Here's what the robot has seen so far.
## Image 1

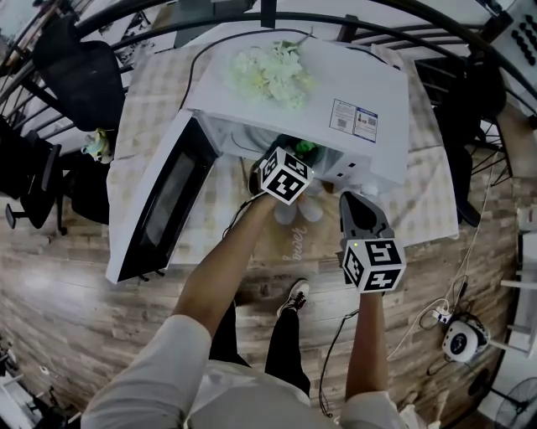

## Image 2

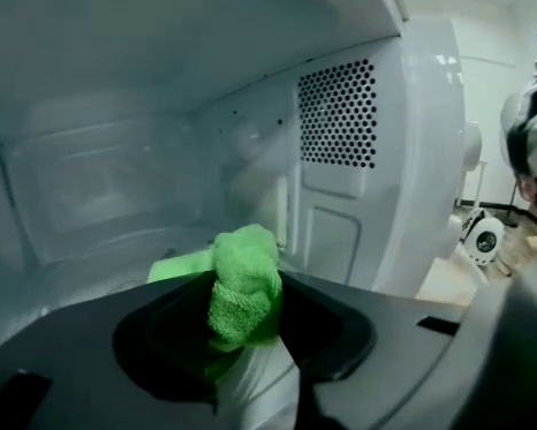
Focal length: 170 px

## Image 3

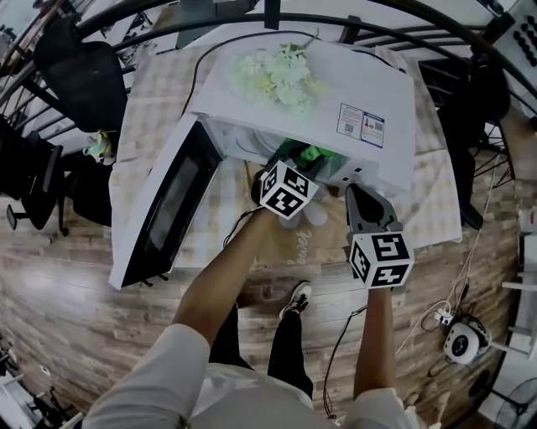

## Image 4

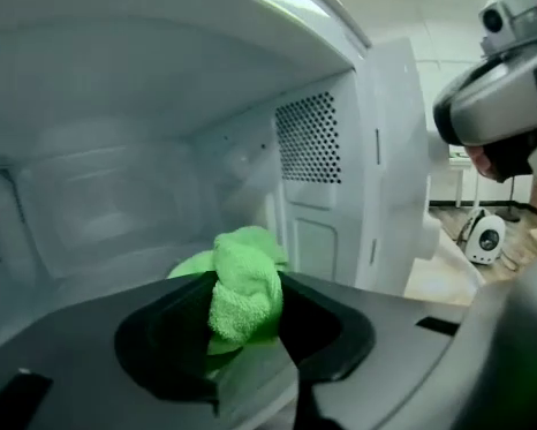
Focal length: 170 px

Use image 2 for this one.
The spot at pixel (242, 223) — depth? 8.0 in
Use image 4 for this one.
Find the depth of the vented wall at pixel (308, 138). 4.4 in
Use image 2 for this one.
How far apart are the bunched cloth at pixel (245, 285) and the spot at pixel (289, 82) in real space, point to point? 5.1 in
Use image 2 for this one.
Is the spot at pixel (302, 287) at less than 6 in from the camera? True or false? true
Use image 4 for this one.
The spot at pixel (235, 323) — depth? 3.4 in
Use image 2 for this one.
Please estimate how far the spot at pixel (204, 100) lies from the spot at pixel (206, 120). 1.4 in
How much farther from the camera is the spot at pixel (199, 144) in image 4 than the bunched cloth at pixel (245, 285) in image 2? 5.8 in
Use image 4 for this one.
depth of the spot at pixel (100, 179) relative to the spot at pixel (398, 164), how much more 2.6 in
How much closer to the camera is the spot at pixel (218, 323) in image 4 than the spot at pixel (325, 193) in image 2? 1.0 in
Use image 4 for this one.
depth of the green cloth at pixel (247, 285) 3.3 in
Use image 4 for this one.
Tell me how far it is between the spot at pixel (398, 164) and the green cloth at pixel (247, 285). 5.0 in
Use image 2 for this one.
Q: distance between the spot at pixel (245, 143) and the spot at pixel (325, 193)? 3.6 in
